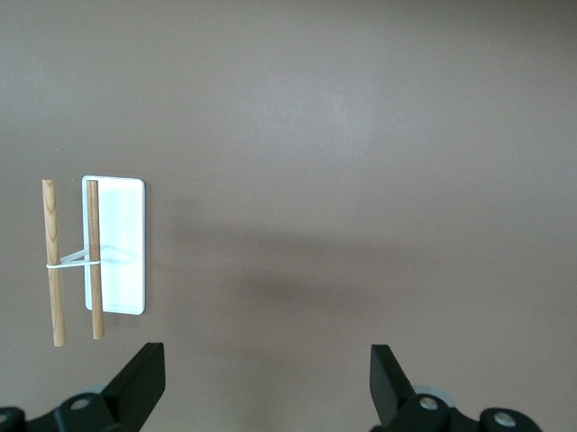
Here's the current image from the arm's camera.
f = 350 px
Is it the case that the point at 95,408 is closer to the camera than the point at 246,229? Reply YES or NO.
YES
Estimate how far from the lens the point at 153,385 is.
13.9 centimetres
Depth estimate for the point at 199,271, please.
60.3 centimetres
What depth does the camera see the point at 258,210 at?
57.9 centimetres
